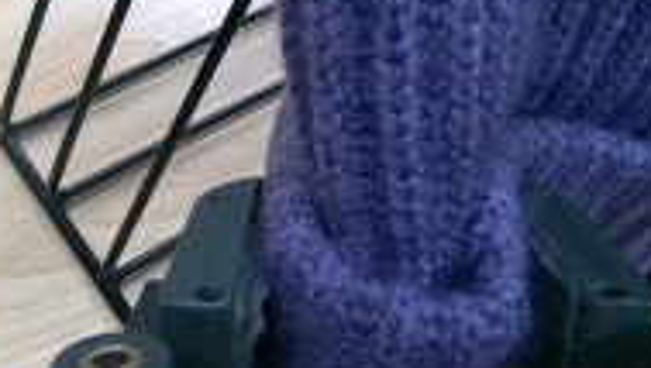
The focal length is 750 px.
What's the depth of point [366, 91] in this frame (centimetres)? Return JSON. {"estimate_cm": 7.7}
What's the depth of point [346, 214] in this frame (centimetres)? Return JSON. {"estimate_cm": 8.2}
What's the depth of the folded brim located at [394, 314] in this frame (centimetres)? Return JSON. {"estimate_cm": 7.8}
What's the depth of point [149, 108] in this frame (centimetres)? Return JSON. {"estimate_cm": 24.5}
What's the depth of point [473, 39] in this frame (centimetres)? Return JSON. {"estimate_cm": 7.5}
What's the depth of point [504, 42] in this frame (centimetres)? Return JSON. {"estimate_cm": 7.7}
